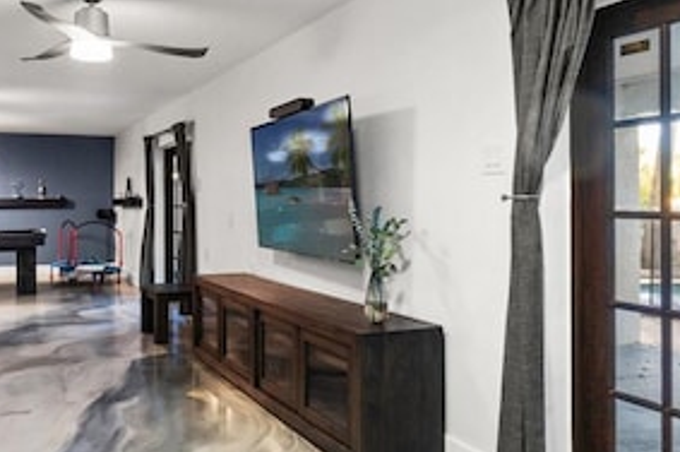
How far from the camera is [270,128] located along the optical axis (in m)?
4.79

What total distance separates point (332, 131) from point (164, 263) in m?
5.37

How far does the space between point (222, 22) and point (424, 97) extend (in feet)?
5.70

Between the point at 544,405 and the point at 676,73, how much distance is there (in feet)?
4.24

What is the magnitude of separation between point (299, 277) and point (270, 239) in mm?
350

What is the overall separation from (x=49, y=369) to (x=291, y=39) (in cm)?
303

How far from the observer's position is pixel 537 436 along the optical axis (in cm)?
279

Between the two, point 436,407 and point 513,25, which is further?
point 436,407

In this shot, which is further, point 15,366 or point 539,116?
point 15,366

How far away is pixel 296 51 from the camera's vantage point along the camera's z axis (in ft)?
16.3

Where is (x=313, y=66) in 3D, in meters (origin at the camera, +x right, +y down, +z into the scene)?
(-0.21, -1.10, 4.73)

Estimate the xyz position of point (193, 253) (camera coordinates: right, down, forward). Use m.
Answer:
(-1.62, 0.30, 7.35)

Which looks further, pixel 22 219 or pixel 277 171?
pixel 22 219

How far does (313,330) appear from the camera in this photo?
366 cm

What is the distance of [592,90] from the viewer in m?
2.83

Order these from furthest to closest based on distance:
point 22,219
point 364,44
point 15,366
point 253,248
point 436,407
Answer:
point 22,219
point 253,248
point 15,366
point 364,44
point 436,407

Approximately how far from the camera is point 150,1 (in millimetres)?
3973

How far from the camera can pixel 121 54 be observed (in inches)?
213

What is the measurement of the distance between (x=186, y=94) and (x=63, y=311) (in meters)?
2.79

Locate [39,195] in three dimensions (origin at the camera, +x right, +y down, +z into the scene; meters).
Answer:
(-5.10, -0.51, 11.06)

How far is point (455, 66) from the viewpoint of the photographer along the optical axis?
10.9 ft

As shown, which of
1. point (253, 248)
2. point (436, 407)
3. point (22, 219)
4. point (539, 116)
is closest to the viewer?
point (539, 116)

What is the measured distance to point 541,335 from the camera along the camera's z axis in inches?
111
